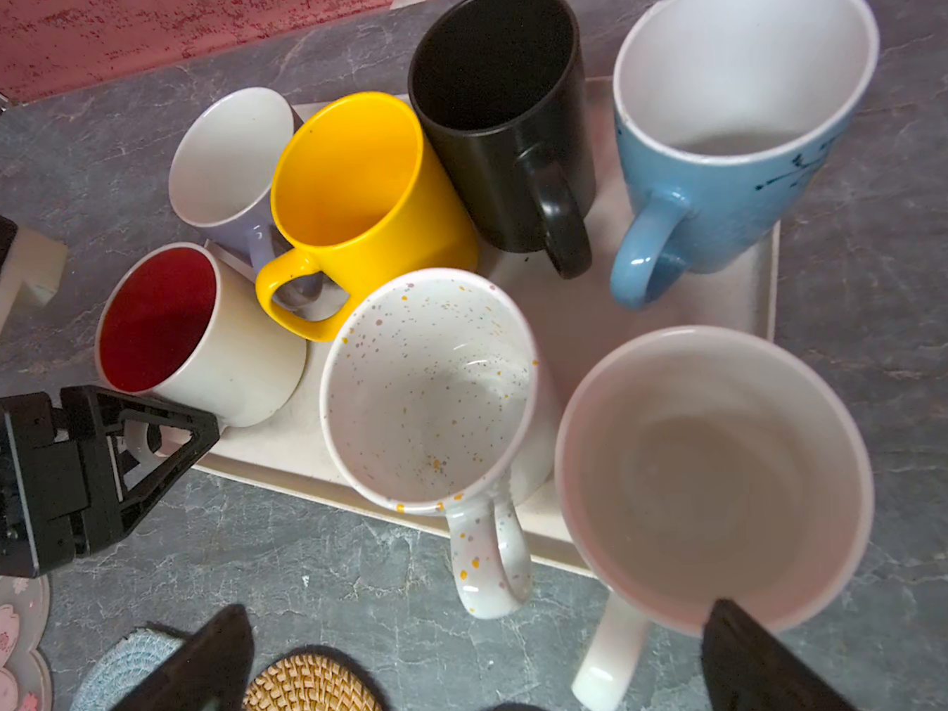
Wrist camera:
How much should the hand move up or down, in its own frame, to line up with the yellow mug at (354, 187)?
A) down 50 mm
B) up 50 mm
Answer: B)
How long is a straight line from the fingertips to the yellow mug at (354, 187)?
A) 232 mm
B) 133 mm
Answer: A)
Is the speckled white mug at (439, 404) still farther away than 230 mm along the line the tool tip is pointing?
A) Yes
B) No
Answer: B)
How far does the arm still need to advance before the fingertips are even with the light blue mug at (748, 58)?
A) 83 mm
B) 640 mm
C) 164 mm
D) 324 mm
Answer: C)
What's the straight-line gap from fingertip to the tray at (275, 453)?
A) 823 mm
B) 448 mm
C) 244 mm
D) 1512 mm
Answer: C)
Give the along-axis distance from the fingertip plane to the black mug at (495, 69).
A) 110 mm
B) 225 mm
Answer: B)
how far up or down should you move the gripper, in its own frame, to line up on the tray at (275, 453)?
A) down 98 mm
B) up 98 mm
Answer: A)
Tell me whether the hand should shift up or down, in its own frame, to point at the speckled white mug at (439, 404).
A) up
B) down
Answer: B)
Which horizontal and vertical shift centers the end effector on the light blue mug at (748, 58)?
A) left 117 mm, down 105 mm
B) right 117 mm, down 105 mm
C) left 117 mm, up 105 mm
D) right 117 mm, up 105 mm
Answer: D)
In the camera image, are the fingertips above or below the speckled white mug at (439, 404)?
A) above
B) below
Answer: B)
